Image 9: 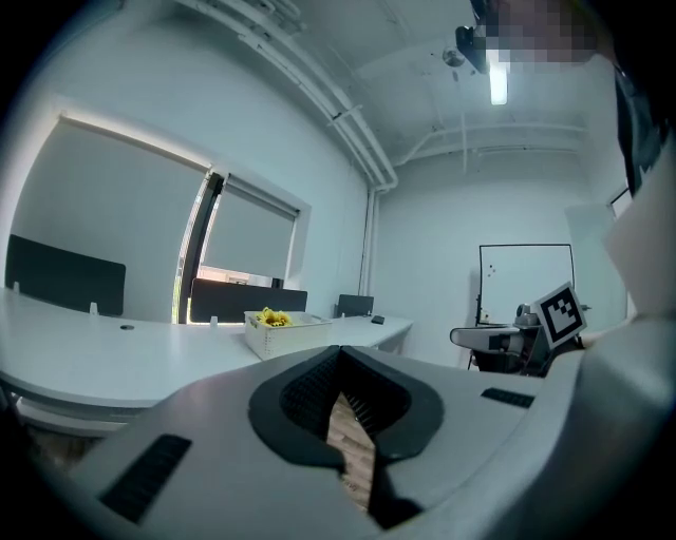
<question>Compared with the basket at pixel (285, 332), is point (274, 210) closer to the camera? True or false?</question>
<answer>False</answer>
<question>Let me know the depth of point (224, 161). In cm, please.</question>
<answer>About 78.8 cm</answer>
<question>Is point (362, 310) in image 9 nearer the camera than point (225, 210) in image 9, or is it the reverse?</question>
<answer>Point (225, 210) in image 9</answer>
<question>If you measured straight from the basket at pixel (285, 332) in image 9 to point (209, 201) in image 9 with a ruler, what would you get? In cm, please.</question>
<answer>About 105.5 cm</answer>
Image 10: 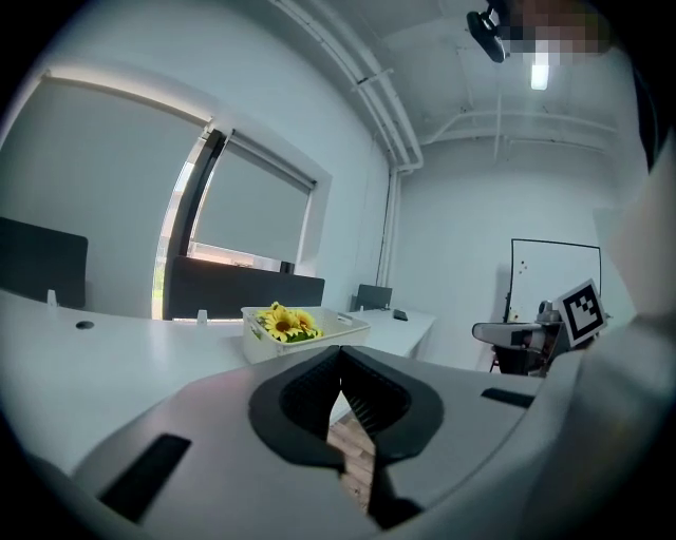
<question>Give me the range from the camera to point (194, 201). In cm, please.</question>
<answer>About 63.6 cm</answer>
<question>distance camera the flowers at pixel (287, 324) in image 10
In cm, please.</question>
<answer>About 37.8 cm</answer>
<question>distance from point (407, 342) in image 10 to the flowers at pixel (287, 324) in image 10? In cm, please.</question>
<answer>About 66.3 cm</answer>
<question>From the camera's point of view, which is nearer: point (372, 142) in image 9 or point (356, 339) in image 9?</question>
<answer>Point (356, 339) in image 9</answer>
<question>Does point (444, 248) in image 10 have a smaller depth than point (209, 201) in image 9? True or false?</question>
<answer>False</answer>
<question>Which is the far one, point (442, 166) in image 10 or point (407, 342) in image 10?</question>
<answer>Point (442, 166) in image 10</answer>
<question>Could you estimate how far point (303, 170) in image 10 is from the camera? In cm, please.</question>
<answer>About 103.6 cm</answer>
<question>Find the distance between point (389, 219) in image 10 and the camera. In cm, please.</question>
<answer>About 192.0 cm</answer>
